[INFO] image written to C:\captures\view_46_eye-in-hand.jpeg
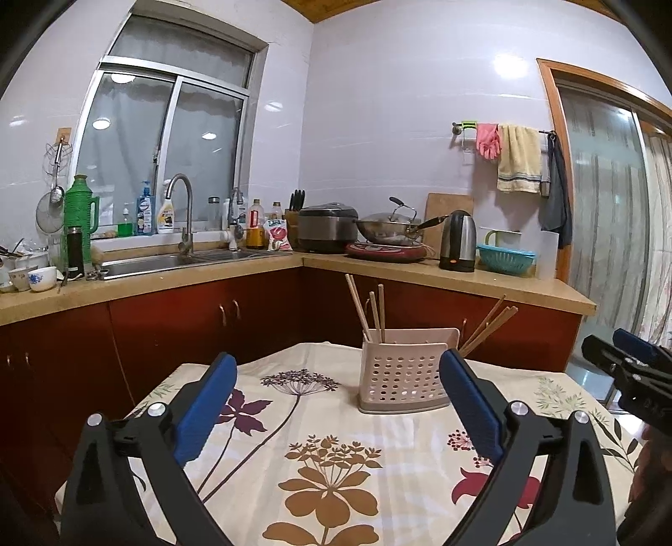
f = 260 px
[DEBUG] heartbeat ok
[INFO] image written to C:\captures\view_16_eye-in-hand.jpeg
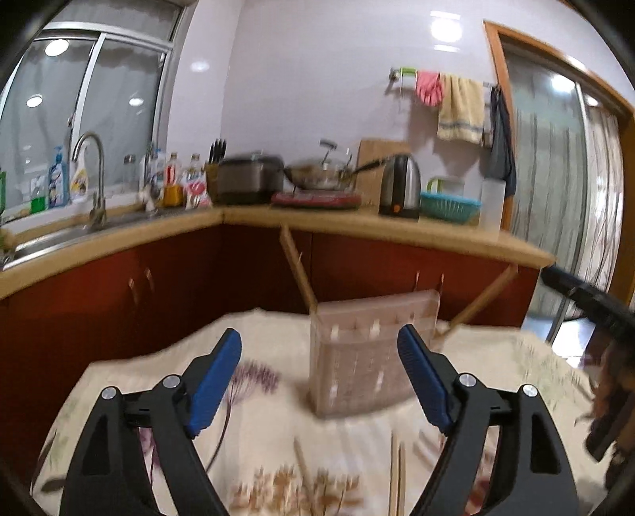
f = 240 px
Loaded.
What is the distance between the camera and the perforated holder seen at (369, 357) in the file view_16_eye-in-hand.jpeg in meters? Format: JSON {"value_m": 0.245}
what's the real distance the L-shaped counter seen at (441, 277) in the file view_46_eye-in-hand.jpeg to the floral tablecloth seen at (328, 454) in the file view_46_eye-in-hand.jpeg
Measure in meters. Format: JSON {"value_m": 0.628}
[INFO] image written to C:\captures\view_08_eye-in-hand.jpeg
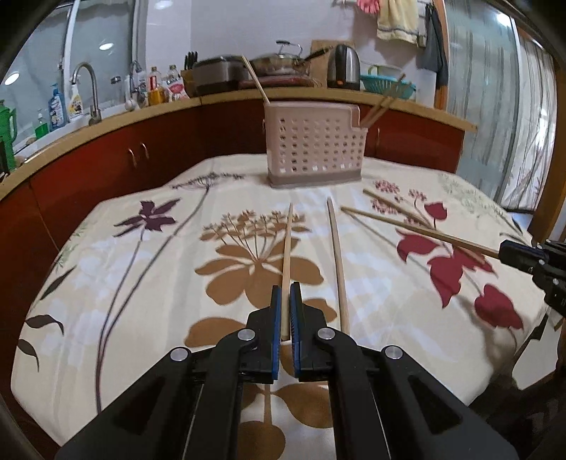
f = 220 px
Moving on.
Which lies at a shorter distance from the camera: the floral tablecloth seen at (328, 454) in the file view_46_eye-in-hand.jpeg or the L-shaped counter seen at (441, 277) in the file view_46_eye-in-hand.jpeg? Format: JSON {"value": "floral tablecloth"}
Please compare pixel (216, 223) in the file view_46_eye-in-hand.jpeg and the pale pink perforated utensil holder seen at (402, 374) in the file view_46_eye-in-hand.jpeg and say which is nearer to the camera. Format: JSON {"value": "pale pink perforated utensil holder seen at (402, 374) in the file view_46_eye-in-hand.jpeg"}
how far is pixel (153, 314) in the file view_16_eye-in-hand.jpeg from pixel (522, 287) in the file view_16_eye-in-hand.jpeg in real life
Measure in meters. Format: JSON {"value_m": 1.104}
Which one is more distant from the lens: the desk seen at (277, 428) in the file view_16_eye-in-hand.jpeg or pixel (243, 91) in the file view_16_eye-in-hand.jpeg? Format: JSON {"value": "pixel (243, 91) in the file view_16_eye-in-hand.jpeg"}
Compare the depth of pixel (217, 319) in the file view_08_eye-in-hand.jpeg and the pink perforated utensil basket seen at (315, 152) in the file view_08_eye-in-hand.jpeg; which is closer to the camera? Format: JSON {"value": "pixel (217, 319) in the file view_08_eye-in-hand.jpeg"}
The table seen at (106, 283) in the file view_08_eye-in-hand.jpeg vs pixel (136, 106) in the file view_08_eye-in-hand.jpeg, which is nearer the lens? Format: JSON {"value": "table seen at (106, 283) in the file view_08_eye-in-hand.jpeg"}
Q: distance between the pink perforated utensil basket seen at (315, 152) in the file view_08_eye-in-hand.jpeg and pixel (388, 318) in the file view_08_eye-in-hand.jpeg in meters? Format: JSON {"value_m": 0.283}
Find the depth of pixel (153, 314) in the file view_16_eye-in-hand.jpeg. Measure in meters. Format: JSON {"value_m": 0.585}
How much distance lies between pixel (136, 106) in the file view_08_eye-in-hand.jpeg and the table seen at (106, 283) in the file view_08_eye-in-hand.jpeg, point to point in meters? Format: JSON {"value_m": 1.193}
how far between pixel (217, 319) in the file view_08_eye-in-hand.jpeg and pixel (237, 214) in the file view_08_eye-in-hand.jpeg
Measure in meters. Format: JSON {"value_m": 0.170}
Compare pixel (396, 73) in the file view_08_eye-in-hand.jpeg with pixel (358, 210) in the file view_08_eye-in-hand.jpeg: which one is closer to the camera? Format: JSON {"value": "pixel (358, 210) in the file view_08_eye-in-hand.jpeg"}
